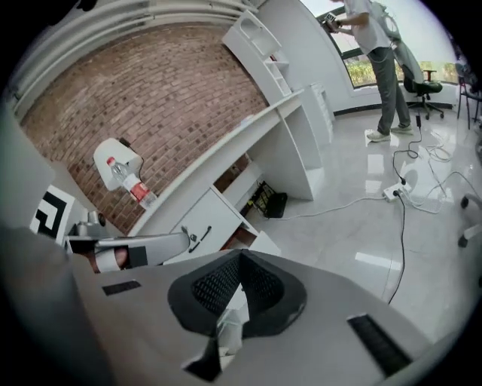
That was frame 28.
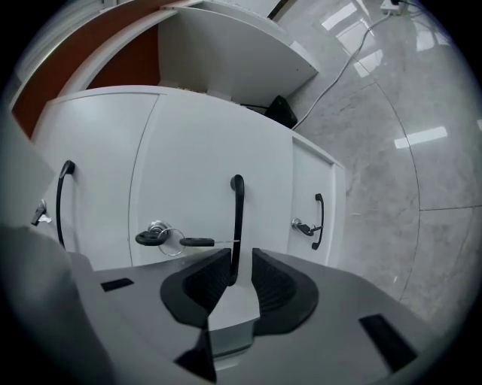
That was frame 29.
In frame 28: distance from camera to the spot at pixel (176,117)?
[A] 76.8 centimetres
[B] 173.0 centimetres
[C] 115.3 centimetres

A

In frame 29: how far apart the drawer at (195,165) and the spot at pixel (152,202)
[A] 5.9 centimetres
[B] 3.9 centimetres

A

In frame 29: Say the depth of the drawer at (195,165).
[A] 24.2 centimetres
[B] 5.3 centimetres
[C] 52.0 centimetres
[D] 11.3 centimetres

D

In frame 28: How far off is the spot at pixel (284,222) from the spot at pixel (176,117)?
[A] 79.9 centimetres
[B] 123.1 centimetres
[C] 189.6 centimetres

B

